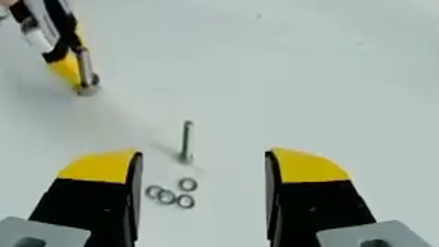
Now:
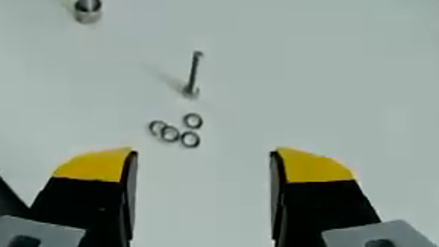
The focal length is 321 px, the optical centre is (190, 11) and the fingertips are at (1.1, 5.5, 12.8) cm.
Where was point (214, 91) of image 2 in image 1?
[208, 154]
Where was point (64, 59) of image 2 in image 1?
[65, 130]
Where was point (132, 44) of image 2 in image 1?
[129, 116]
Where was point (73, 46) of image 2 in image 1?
[73, 118]
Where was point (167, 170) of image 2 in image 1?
[164, 229]
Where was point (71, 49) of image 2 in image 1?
[71, 121]
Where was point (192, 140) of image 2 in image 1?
[187, 202]
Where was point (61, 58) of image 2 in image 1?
[62, 129]
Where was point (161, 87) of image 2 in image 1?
[157, 154]
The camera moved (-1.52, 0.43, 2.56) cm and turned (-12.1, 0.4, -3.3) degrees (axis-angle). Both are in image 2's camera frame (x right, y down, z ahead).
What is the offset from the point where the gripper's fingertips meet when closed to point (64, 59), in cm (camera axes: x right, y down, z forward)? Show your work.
Same point in image 1: (65, 130)
Lens distortion: too large to triangulate
Depth ≈ 33.5 cm
Right of the camera ≈ -14.0 cm
Down from the camera ≈ 5.4 cm
From the fingertips = (right, down, depth) − fingertips = (-14.0, 5.4, 33.5) − (1.1, 5.5, 12.8) = (-15.1, -0.1, 20.7) cm
Between the fingers? no
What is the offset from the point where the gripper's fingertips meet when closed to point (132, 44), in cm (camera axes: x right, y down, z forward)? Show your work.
Same point in image 1: (129, 116)
Lens distortion: small
Without the rotation = (129, 116) rotated by (12.1, -0.4, 3.3) degrees = (126, 41)
Shift in x = 126 − 132 = -6 px, too small to triangulate
Depth ≈ 36.8 cm
Right of the camera = (x − centre x) × depth ÷ focal length = (132 − 190) × 36.8 ÷ 321 = -6.6 cm
Down from the camera = (y − centre y) × depth ÷ focal length = (44 − 11) × 36.8 ÷ 321 = 3.8 cm
From the fingertips = (right, down, depth) − fingertips = (-6.6, 3.8, 36.8) − (1.1, 5.5, 12.8) = (-7.7, -1.7, 24.0) cm
Between the fingers? no
